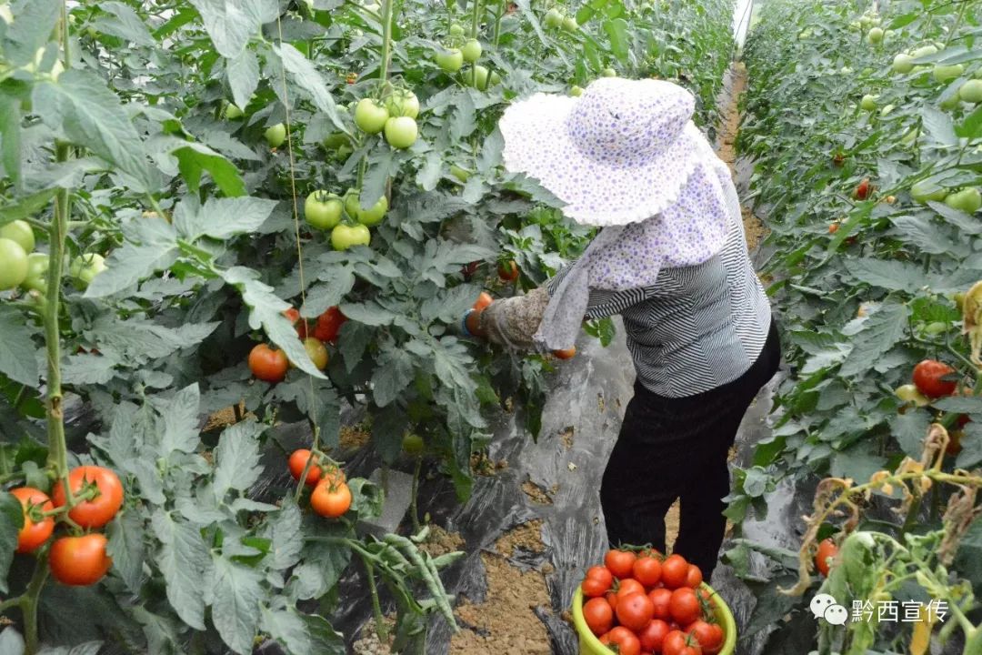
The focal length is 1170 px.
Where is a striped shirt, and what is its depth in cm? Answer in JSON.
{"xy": [694, 318], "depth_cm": 241.7}
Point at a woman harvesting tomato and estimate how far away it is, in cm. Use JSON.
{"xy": [650, 289], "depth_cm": 234.1}
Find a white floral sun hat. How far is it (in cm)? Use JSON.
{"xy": [621, 186], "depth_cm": 222.7}
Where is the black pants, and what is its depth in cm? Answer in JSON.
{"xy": [678, 462], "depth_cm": 260.0}
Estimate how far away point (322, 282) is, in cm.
219.6
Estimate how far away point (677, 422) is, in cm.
253.1
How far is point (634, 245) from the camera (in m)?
2.27
